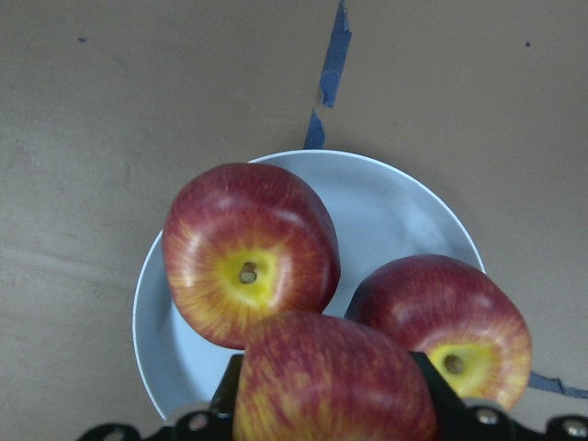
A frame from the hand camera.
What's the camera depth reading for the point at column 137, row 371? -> 238 mm
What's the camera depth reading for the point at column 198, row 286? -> 158 mm
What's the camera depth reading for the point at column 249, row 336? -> 142 mm
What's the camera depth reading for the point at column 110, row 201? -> 224 mm
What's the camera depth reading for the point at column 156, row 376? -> 221 mm
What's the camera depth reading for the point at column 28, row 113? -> 217 mm
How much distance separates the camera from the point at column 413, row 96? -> 218 mm
